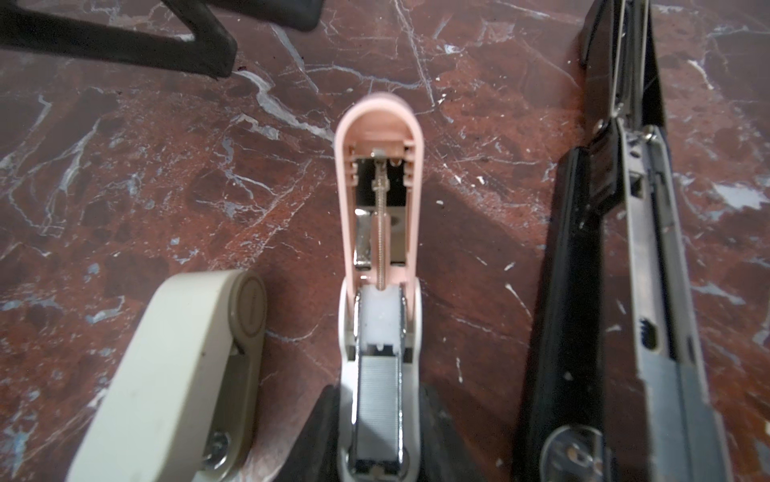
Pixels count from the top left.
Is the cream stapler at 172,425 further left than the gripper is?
yes
